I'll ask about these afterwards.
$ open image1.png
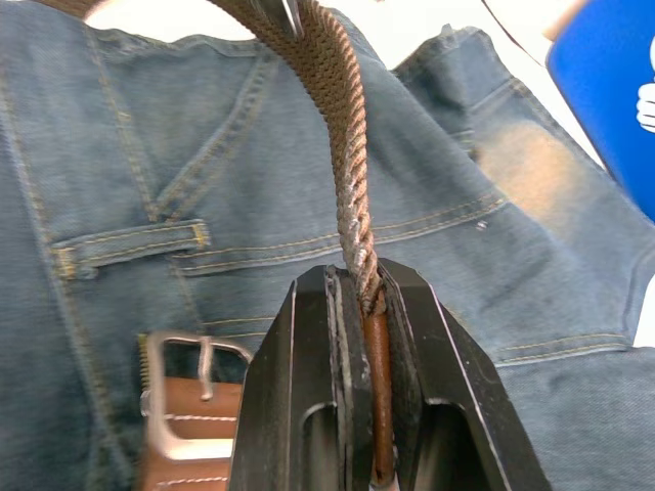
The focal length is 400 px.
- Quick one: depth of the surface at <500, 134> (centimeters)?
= 32.6
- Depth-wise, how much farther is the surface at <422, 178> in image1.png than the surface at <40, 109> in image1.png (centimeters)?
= 7.2
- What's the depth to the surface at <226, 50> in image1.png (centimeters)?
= 24.1
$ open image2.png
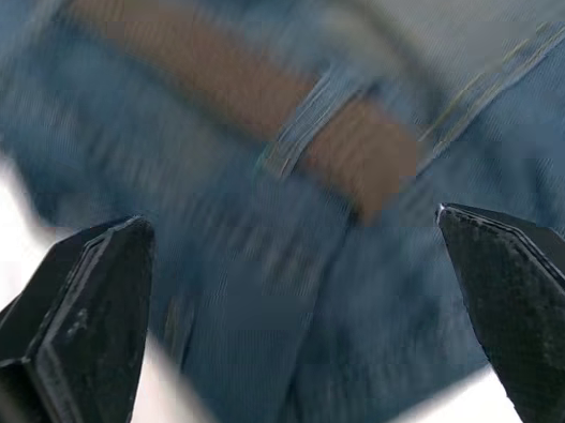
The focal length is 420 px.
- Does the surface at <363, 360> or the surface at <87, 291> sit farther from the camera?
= surface at <363, 360>
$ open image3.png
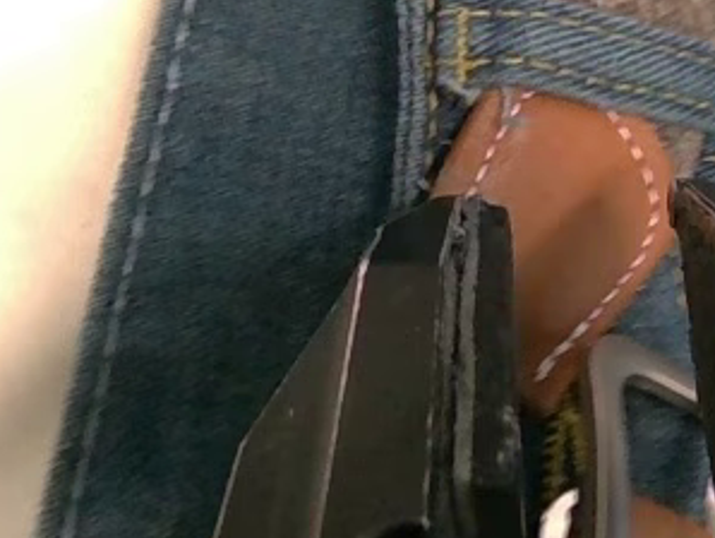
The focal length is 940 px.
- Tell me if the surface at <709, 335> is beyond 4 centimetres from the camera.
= Yes
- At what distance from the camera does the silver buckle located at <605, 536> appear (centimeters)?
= 9.5
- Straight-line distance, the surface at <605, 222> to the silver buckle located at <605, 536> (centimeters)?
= 3.3
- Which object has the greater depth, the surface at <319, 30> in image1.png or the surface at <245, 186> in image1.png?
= surface at <245, 186> in image1.png
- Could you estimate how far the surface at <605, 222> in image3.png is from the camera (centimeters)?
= 10.2
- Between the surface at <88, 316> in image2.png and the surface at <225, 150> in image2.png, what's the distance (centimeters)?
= 10.5
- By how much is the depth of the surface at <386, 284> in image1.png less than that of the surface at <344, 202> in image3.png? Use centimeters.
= 2.7
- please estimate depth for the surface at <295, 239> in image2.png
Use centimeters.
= 14.7
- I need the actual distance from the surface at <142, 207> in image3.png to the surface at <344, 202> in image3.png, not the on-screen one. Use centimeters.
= 2.1
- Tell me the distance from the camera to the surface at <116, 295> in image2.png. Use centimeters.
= 7.1
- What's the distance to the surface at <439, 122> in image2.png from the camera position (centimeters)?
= 15.6
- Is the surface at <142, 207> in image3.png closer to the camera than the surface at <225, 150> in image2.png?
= Yes
